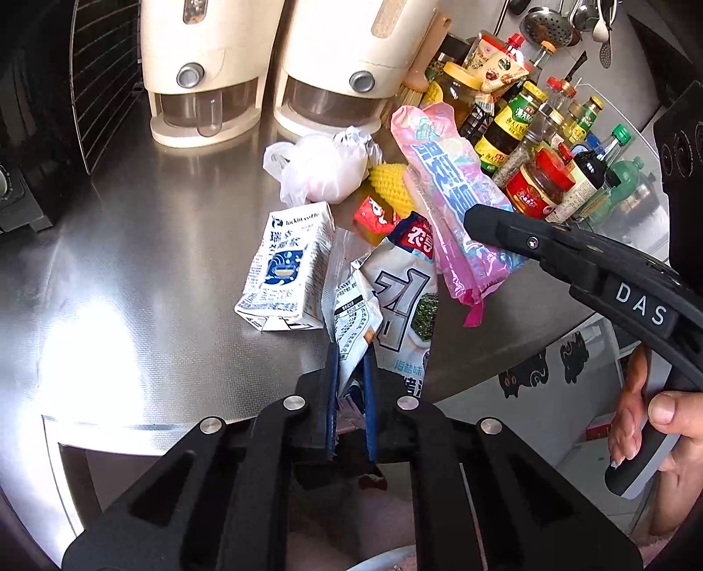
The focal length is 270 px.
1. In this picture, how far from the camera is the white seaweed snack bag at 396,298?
Approx. 13.1 cm.
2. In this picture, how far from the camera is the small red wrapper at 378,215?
Approx. 23.1 cm.
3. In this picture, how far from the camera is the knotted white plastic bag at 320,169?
Approx. 21.0 cm.
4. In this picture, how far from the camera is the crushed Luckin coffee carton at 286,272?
Approx. 14.4 cm.
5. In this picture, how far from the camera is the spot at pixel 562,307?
Approx. 29.8 cm.
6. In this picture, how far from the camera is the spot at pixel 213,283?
Approx. 18.0 cm.
